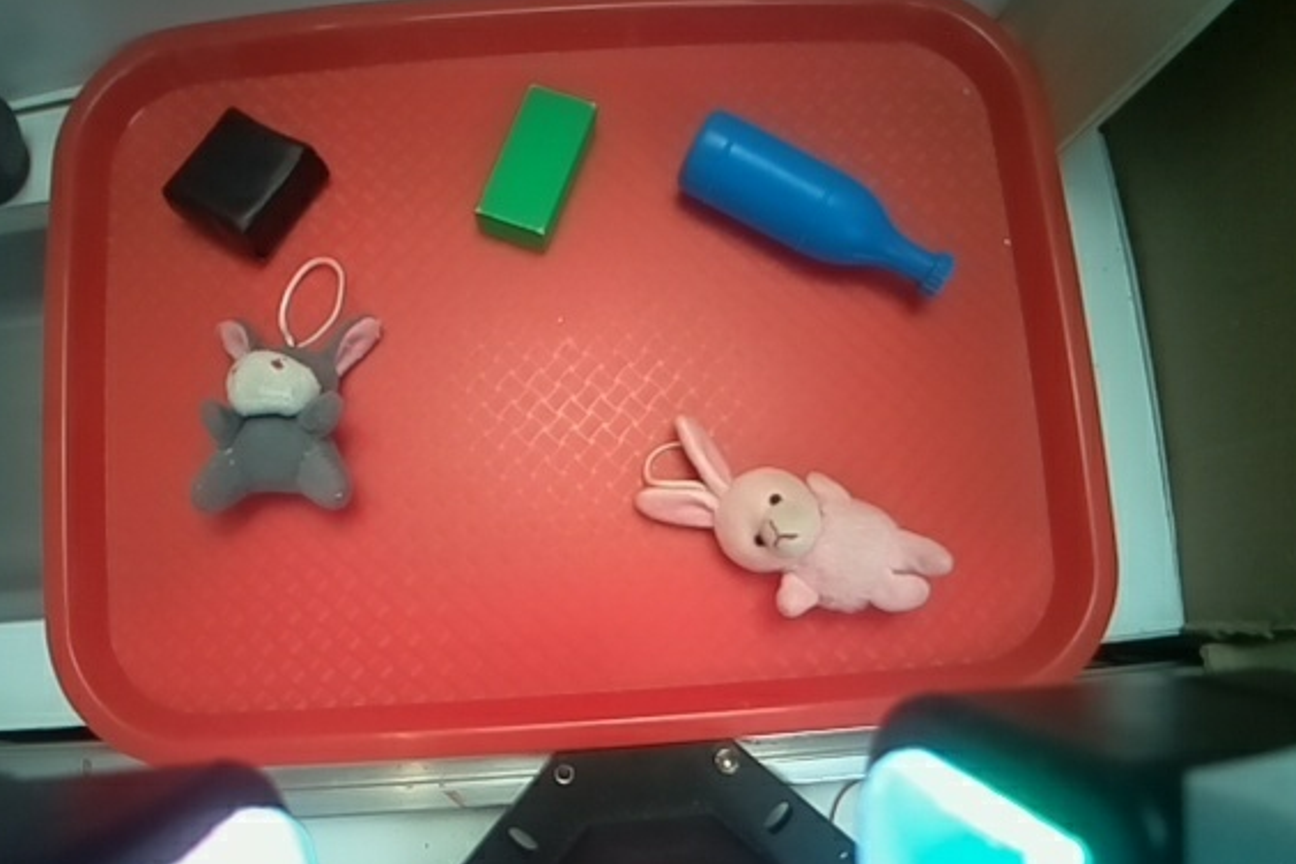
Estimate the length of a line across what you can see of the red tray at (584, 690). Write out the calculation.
True span ≈ 42.0 cm
Edge pixels: (47, 403), (1083, 336)
Apparent span = sqrt((1083 - 47)^2 + (403 - 336)^2) = 1038 px
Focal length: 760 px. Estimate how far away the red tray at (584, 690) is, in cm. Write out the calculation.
Depth = focal length * true span / apparent span = 760 * 42.0 / 1038 = 30.8 cm
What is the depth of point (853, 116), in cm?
32.0
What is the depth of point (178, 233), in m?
0.314
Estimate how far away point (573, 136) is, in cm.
30.8
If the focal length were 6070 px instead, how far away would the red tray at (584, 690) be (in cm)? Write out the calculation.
Depth = focal length * true span / apparent span = 6070 * 42.0 / 1038 = 245.6 cm
